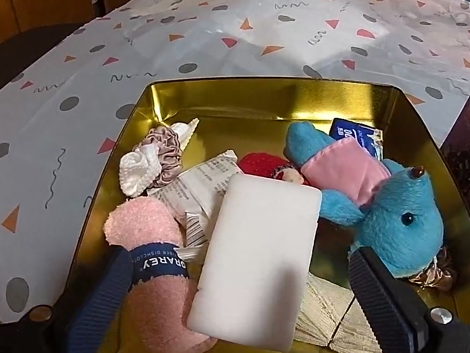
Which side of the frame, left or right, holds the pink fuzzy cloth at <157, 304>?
Left

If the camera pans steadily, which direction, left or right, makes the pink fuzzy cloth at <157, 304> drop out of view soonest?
Right

